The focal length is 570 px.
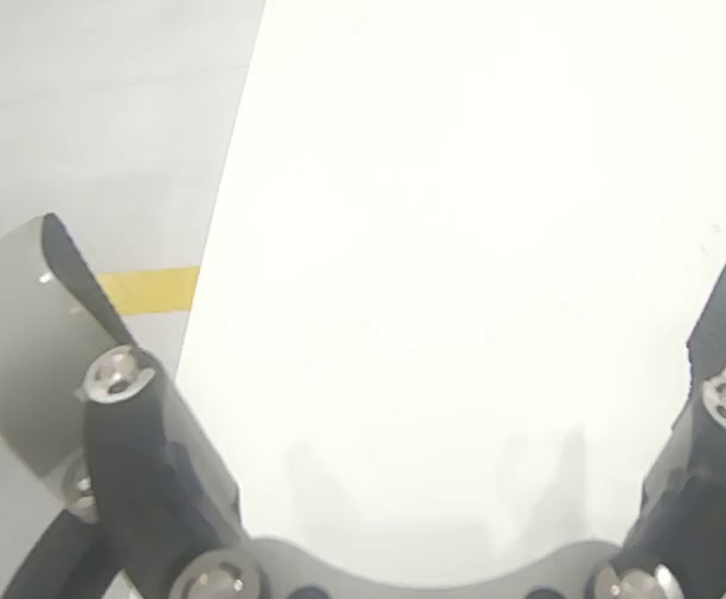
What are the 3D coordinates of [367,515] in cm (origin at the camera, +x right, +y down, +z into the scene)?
(0.3, 9.8, 27.4)

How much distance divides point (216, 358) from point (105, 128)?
1.492 meters

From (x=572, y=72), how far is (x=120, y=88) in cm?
162.0

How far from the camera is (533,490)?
10.15 inches

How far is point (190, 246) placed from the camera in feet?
4.319

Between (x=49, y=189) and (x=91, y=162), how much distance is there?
126 millimetres

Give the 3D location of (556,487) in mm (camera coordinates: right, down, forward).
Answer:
(86, 84, 256)

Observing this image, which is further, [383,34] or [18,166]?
[18,166]

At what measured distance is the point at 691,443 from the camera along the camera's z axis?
0.253 feet

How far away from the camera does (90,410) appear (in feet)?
0.270

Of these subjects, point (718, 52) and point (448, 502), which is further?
point (718, 52)

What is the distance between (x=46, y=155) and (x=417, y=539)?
1.686m

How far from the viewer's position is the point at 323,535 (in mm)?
276

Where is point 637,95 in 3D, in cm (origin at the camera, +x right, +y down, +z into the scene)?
(17.9, -13.2, 33.9)

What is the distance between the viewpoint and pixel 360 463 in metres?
0.285

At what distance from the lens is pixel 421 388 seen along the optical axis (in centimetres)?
29.4

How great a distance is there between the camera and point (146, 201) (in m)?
1.419

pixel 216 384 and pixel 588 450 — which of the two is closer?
pixel 588 450

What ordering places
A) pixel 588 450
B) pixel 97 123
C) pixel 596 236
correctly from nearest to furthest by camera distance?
pixel 588 450 → pixel 596 236 → pixel 97 123

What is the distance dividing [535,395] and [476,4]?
316 mm

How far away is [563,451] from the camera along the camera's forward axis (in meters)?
0.261

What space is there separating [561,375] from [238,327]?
0.593ft

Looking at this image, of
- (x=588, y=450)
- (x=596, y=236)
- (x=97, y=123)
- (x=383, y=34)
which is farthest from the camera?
(x=97, y=123)
